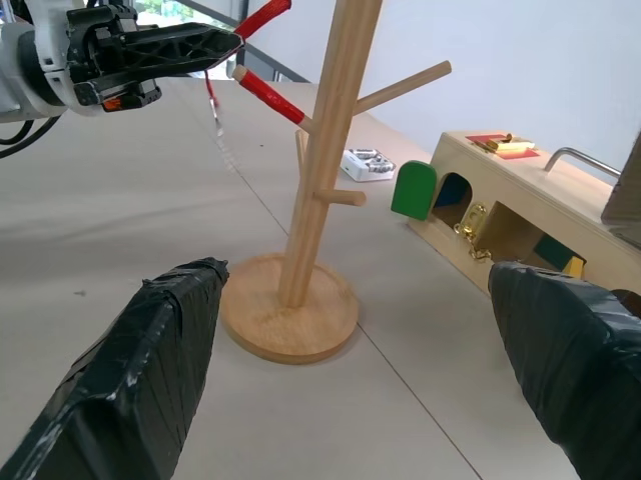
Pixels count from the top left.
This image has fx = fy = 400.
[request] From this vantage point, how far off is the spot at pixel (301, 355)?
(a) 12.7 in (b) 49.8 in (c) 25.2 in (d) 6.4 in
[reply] a
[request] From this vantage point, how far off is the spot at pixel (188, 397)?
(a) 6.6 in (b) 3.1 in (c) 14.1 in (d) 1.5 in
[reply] b
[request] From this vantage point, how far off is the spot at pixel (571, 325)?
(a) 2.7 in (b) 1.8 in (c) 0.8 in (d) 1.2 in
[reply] a
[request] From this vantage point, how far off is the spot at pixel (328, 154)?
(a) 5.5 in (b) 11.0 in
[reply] b
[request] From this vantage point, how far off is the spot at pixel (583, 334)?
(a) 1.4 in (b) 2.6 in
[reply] b
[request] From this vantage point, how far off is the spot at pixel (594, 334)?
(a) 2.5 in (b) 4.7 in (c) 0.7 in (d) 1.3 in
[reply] a
